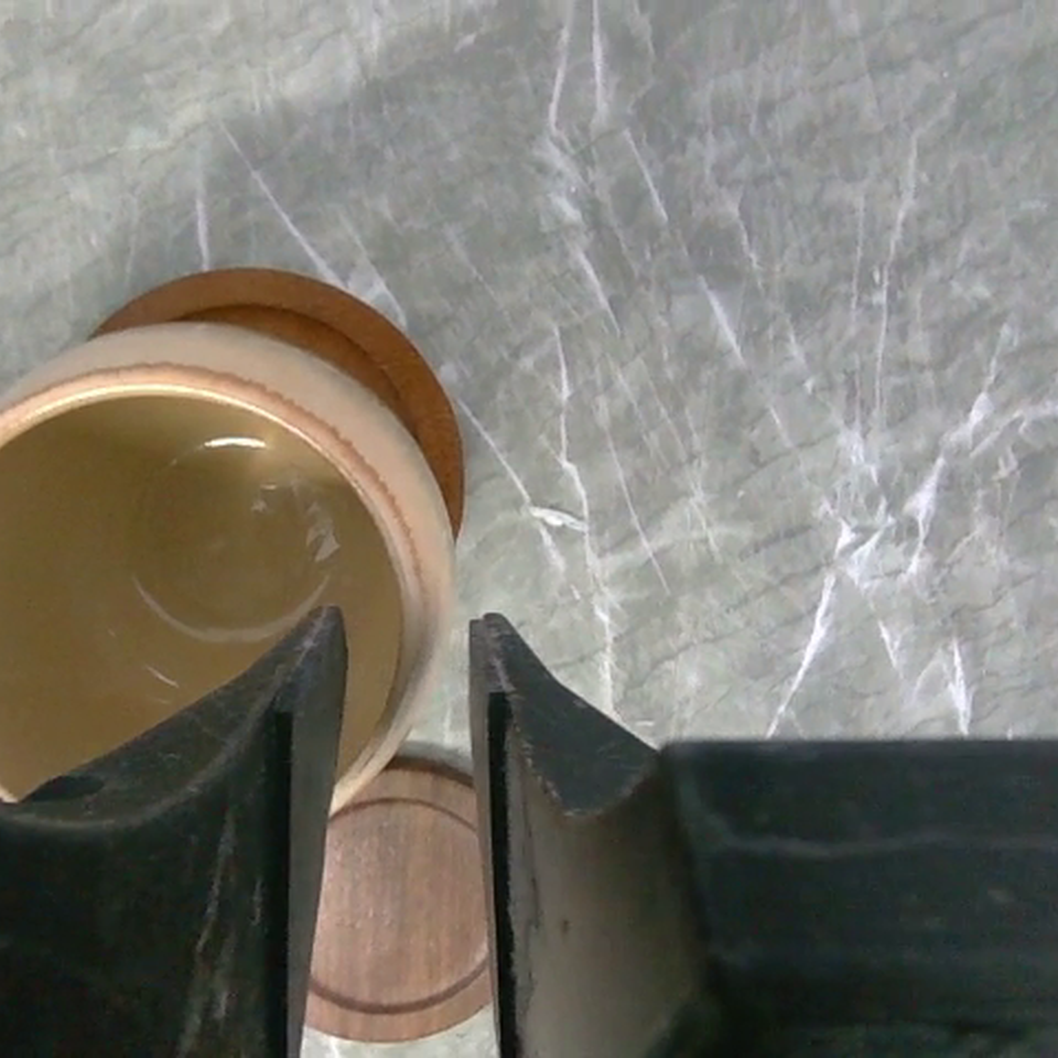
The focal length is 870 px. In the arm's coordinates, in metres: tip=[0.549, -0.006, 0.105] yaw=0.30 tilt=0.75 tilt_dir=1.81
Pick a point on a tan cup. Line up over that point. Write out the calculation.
Tan cup: at (186, 486)
Where the gripper would land: (421, 620)
Gap right in the picture ~ -0.057 m
Gap up in the picture ~ 0.016 m
Picture right, in the arm's axes = (cos(yaw), sin(yaw)) = (cos(0.30), sin(0.30)) = (0.955, 0.296)
Picture up, in the arm's axes = (-sin(yaw), cos(yaw)) = (-0.296, 0.955)
Move = gap right * picture right + gap up * picture up = -0.057 * (0.955, 0.296) + 0.016 * (-0.296, 0.955) = (-0.059, -0.002) m
New position = tip + move = (0.549, -0.006) + (-0.059, -0.002) = (0.490, -0.008) m
Length of the move = sqrt((-0.059)**2 + (-0.002)**2) = 0.059 m
Lined up to begin with (within 0.02 m)? 0.059 >= 0.02, so no
